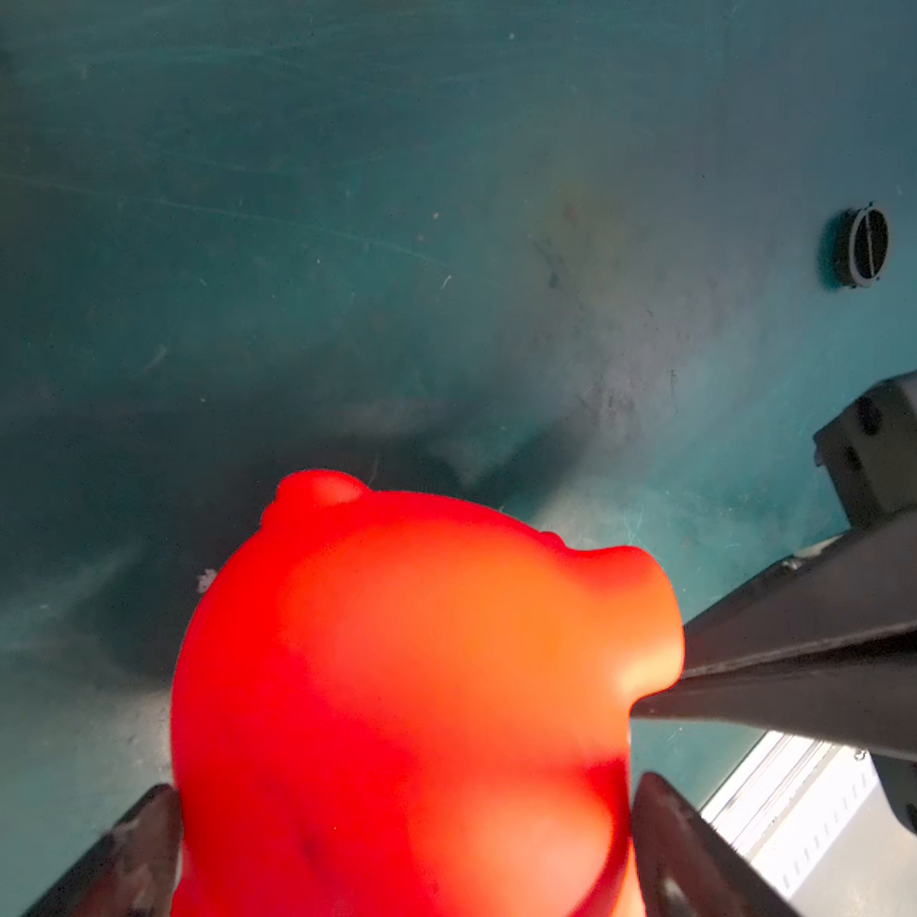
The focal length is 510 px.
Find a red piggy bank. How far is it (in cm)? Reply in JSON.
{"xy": [419, 663], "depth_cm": 8.9}
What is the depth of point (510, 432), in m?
0.183
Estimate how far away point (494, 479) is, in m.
0.183
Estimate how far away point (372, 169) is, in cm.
14.7
